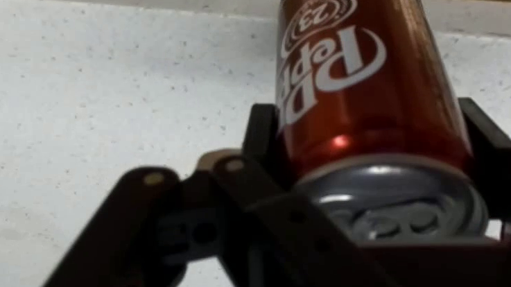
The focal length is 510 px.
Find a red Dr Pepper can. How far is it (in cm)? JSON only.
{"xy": [372, 132], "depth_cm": 12.5}
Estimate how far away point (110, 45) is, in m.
0.271
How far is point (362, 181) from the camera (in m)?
0.122
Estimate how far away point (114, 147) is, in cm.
31.9
